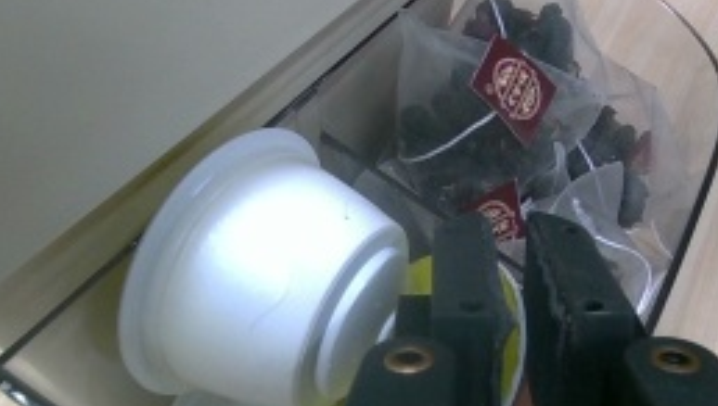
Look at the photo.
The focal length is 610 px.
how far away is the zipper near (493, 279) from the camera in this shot I can't find the zipper in this picture.
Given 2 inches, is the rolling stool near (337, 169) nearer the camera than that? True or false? I can't answer that: there isn't a rolling stool in the photo.
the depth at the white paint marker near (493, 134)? I can't see the white paint marker here.
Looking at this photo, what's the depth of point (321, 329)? around 3.5 inches
